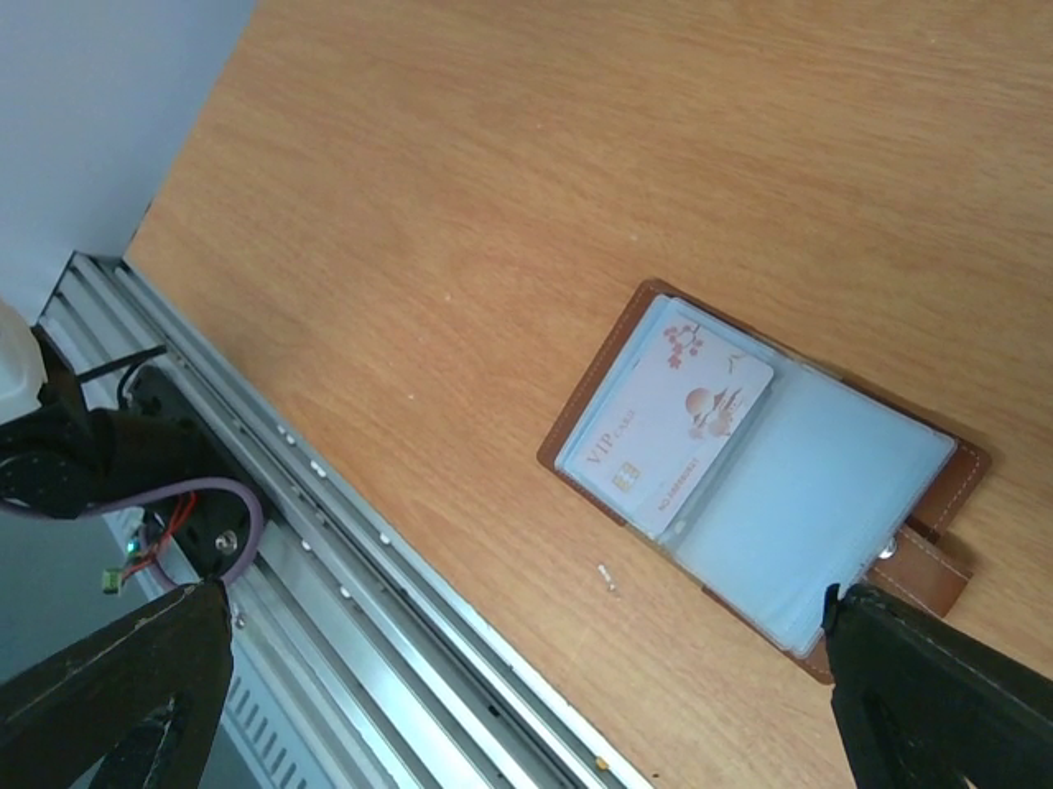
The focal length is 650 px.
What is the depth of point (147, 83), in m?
0.590
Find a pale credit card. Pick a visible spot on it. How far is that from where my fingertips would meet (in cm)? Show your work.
Where the fingertips would meet: pixel (525, 618), depth ≈ 9.5 cm
Pale credit card: pixel (678, 403), depth ≈ 28.3 cm
Ahead = object depth − fingertip depth = 28.3 − 9.5 = 18.8 cm
Right of the fingertips ≈ 6.8 cm
Down from the fingertips ≈ -2.8 cm
Distance = √(ahead² + right² + down²) = √(18.8² + 6.8² + (-2.8)²) = 20.2 cm
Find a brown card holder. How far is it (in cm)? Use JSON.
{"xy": [918, 574], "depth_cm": 22.3}
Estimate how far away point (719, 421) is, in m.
0.272
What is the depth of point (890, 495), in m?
0.226
